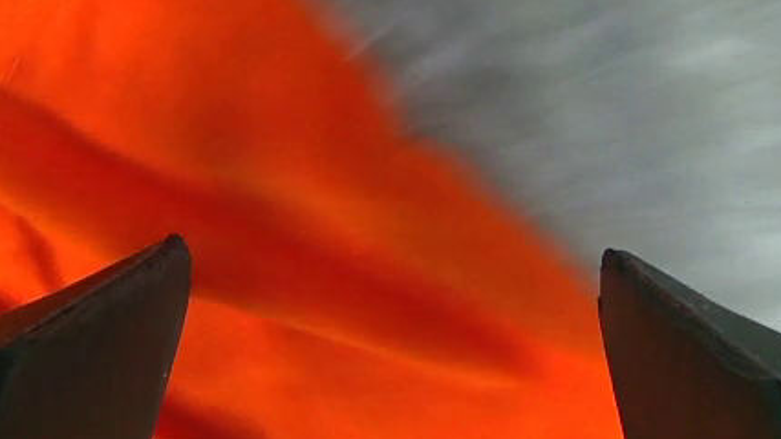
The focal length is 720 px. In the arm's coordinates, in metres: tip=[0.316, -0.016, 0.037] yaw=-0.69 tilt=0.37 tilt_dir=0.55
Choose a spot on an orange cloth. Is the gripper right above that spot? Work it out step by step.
Orange cloth: at (392, 436)
Going straight down, the gripper lands at: (384, 205)
Error right in the picture ≈ 0.000 m
Error up in the picture ≈ -0.084 m
Picture right, in the arm's axes = (cos(yaw), sin(yaw)) = (cos(-0.69), sin(-0.69)) = (0.771, -0.637)
Picture up, in the arm's axes = (-sin(yaw), cos(yaw)) = (0.637, 0.771)
Move = error right × picture right + error up × picture up = 0.000 × (0.771, -0.637) + (-0.084) × (0.637, 0.771) = (-0.054, -0.065) m
Goal = tip + move = (0.316, -0.016) + (-0.054, -0.065) = (0.262, -0.081) m
Distance to move = √((-0.054)² + (-0.065)²) = 0.085 m
Lined up (within 0.02 m)? 0.085 ≥ 0.02, so no
